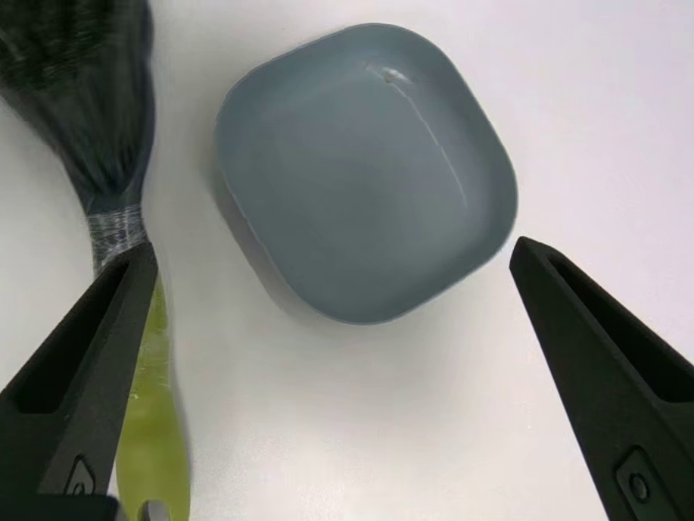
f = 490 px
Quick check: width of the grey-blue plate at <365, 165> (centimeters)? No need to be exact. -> 14 cm
